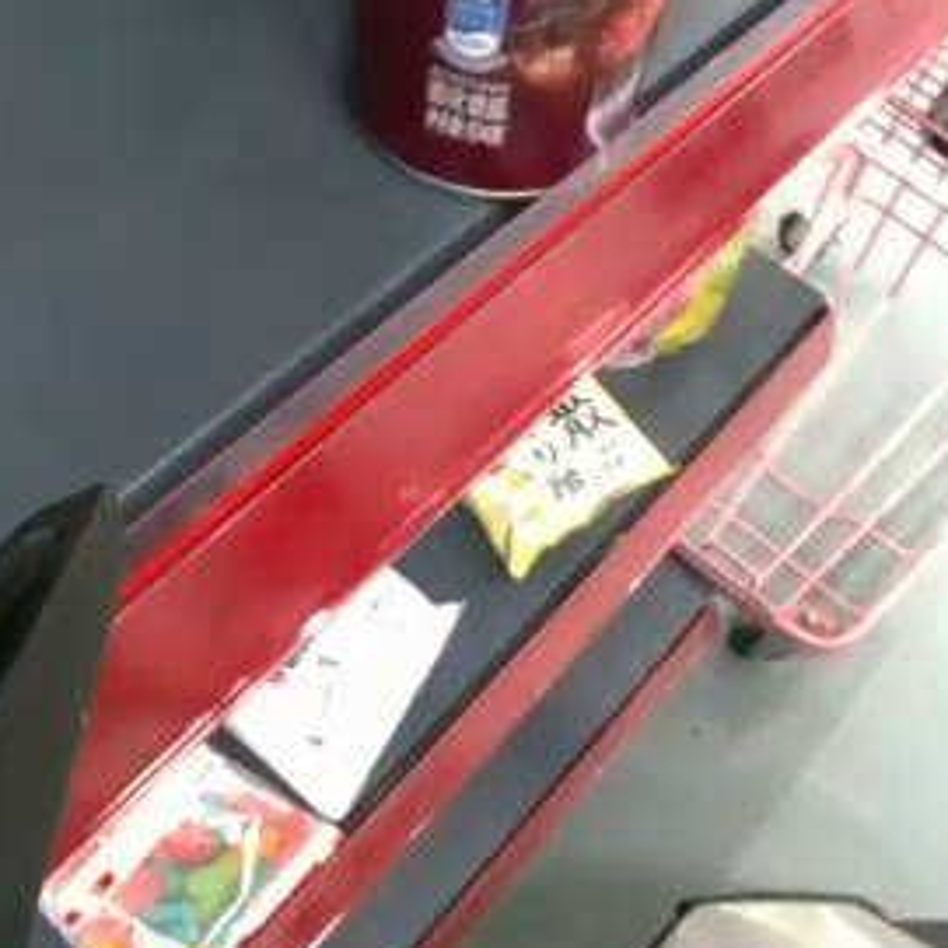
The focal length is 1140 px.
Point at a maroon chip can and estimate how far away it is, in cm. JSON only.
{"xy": [508, 19], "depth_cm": 20.7}
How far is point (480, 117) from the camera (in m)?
0.22
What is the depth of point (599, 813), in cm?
115.1
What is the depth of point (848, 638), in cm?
114.9
